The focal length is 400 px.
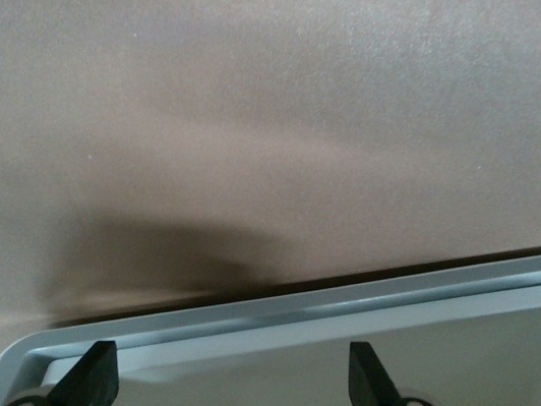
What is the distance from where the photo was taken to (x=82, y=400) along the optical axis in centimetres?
11.8

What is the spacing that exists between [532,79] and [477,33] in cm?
3.5

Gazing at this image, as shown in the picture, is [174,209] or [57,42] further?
[174,209]

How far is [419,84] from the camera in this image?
0.520 feet

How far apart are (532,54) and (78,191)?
7.42 inches

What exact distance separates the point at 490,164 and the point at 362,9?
9.3 cm

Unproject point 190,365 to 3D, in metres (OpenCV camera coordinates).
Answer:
(-0.036, 0.074, 0.175)

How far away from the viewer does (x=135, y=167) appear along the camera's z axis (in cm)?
15.3

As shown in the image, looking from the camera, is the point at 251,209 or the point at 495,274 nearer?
the point at 251,209

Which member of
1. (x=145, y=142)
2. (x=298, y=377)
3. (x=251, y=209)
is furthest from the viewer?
(x=298, y=377)

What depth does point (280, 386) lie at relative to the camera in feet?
0.63

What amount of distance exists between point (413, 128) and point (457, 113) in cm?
1.9

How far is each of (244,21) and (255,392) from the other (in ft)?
0.54

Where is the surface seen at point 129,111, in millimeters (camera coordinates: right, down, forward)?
(-52, -33, 143)

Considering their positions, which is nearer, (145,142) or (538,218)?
(145,142)

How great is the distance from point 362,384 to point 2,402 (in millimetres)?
134

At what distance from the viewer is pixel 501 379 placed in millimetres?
216

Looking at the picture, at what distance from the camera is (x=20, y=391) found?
0.496ft

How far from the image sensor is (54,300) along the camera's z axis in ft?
0.57

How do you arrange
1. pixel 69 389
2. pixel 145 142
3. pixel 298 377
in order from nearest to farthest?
pixel 69 389 → pixel 145 142 → pixel 298 377

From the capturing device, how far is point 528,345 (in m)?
0.20

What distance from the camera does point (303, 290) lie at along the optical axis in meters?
0.20

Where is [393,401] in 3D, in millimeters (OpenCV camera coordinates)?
(35, 57, 113)
